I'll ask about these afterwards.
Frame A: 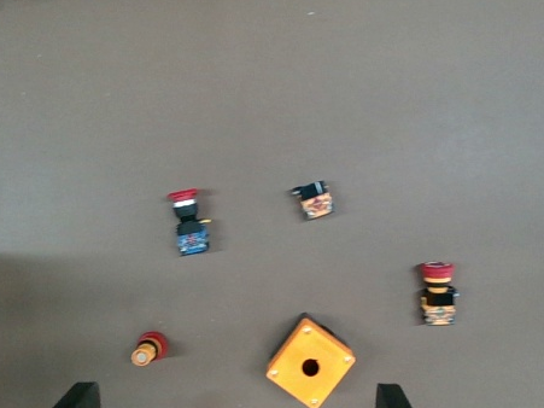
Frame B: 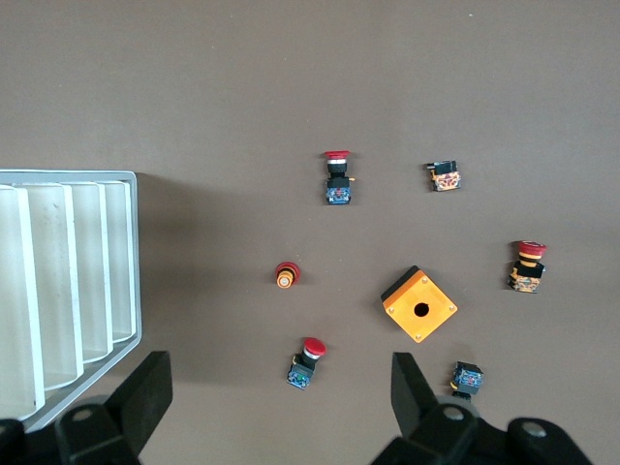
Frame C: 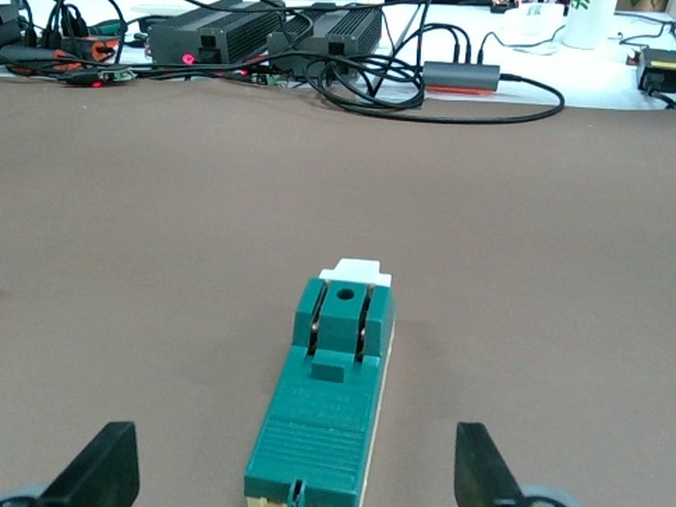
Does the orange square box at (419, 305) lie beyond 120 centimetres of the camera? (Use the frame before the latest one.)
nope
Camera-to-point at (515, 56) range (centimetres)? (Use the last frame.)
Along the camera's viewing axis, the point at (515, 56) is 83.8 centimetres out.
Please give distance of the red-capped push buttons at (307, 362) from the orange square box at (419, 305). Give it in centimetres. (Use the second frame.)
From the red-capped push buttons at (307, 362) to the orange square box at (419, 305) it is 20.3 centimetres.
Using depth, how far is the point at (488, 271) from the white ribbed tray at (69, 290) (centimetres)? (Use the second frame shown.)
The white ribbed tray at (69, 290) lies at a distance from the point at (488, 271) of about 59.5 centimetres.
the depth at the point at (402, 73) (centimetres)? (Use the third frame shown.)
The distance from the camera to the point at (402, 73) comes out to 68.5 centimetres.
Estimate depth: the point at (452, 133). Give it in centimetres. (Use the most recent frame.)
The camera sees the point at (452, 133) at a depth of 55.0 centimetres.
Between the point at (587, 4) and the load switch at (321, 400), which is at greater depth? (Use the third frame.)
When the point at (587, 4) and the load switch at (321, 400) are compared by camera distance, the farther is the point at (587, 4).
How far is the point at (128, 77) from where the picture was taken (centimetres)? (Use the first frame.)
The point at (128, 77) sits 59.8 centimetres from the camera.
